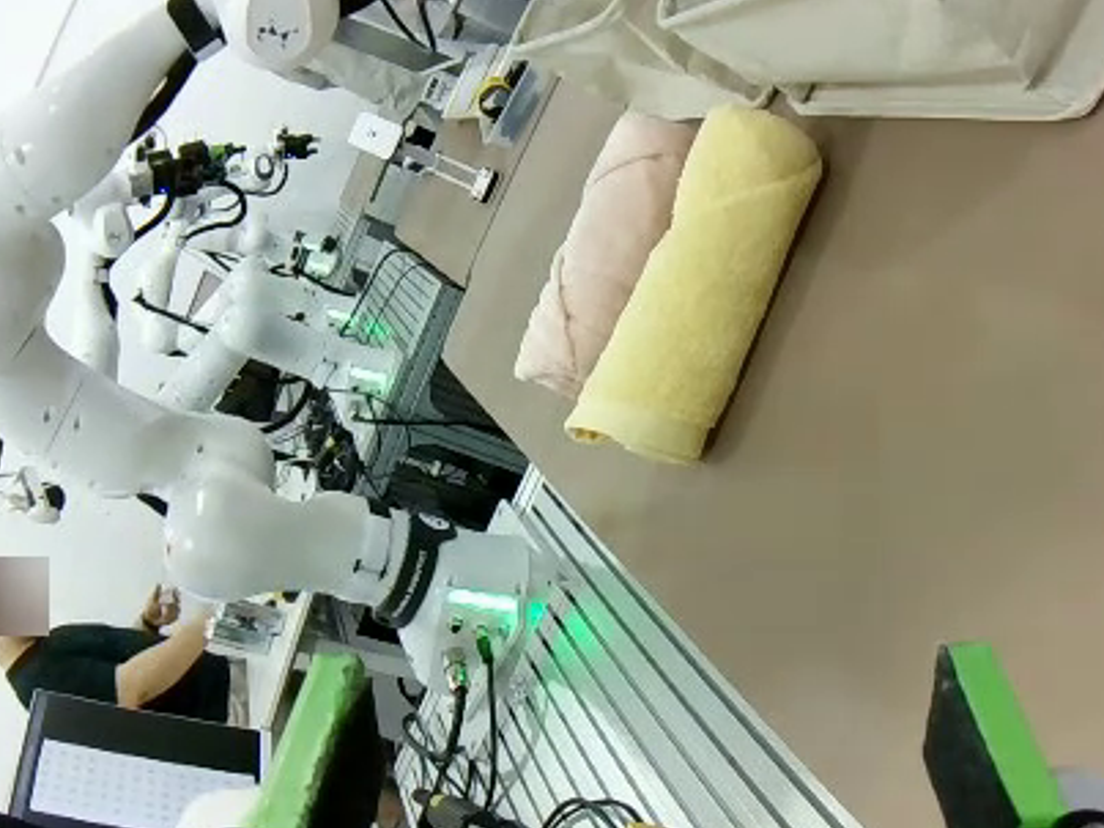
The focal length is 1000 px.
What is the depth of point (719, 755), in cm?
72.2
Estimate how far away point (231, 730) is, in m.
1.297
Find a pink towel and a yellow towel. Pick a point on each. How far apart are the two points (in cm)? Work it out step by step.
Pink towel: at (628, 193), depth ≈ 69.6 cm
Yellow towel: at (658, 385), depth ≈ 55.9 cm
Difference in the image plane ≈ 14.4 cm
Depth difference = 69.6 - 55.9 = 13.7 cm
Straight-line distance = √(difference in the image plane² + depth difference²) = √(14.4² + 13.7²) = 19.9 cm
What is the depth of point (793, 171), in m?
0.557
